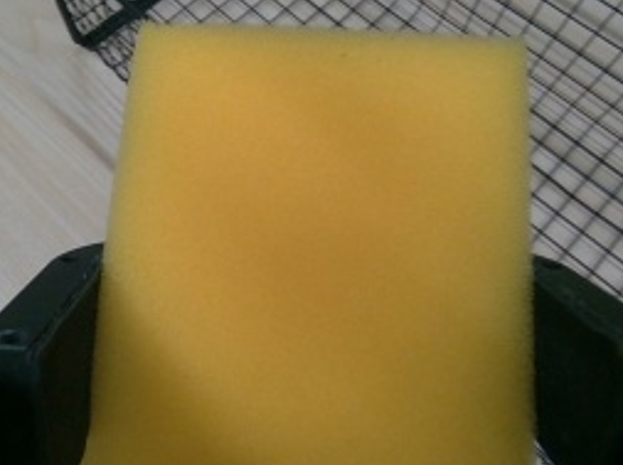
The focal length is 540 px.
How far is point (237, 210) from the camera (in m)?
0.084
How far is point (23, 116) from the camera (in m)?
0.264
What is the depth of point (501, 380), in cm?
7.9
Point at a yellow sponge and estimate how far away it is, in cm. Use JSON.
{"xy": [311, 377], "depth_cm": 7.9}
